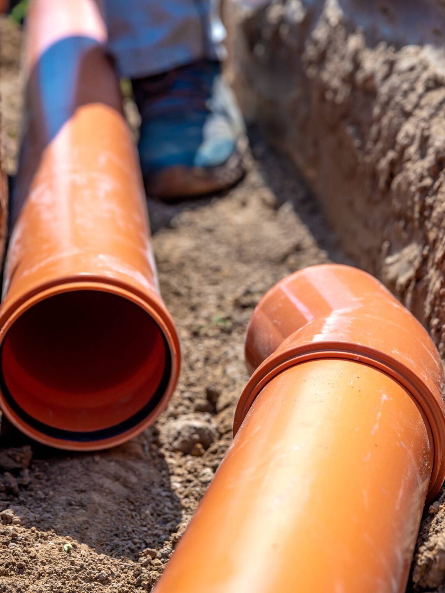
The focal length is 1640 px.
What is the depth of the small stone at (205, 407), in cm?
184.6
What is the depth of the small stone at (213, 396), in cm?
185.4
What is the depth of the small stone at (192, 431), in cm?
179.2
